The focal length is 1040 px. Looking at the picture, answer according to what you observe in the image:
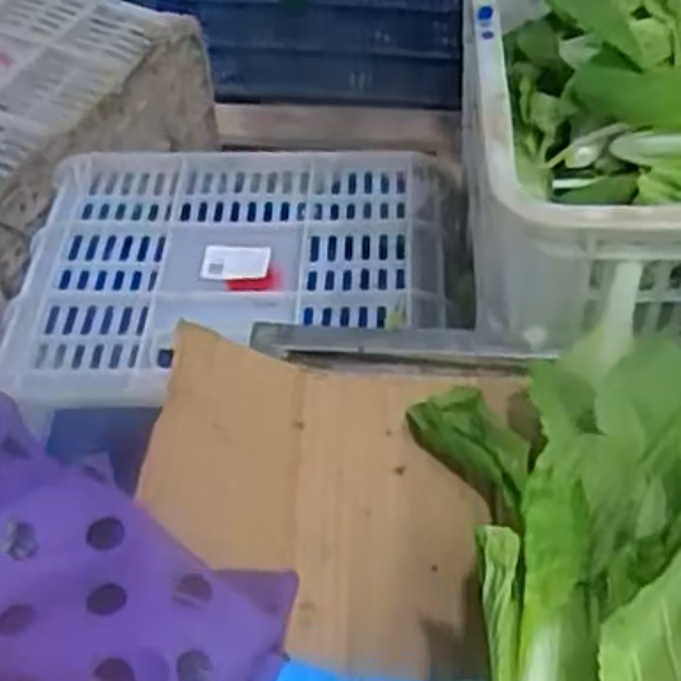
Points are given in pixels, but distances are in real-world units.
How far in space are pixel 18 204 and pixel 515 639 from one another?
791mm

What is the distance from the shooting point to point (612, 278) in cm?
62.9

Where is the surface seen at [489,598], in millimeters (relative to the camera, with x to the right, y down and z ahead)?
(53, 93, 370)

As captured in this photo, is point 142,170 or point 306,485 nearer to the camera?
point 306,485

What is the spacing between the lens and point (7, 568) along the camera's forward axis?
0.34 metres

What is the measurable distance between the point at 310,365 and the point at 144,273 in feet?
1.24

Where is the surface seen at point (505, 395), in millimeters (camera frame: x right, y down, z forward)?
(92, 31, 574)

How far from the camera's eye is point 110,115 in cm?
110.2

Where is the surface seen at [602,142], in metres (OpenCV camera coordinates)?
(0.181, -0.137, 0.711)

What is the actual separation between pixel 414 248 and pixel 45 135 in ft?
1.30

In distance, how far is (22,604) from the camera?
1.107 ft

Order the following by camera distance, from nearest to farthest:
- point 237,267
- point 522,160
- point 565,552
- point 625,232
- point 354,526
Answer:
point 565,552 → point 354,526 → point 625,232 → point 522,160 → point 237,267

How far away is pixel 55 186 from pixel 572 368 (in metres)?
0.64

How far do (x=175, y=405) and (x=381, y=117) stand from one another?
134.1cm

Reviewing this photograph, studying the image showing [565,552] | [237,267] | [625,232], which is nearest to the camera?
[565,552]

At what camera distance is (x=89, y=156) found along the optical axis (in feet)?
3.34

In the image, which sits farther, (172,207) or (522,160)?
(172,207)

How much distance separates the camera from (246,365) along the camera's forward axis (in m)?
0.56

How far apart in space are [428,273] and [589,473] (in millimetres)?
497

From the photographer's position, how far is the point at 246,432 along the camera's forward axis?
21.35 inches

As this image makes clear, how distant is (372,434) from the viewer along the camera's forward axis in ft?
1.81

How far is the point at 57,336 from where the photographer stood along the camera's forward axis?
2.907 feet

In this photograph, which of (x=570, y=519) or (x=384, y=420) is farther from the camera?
(x=384, y=420)
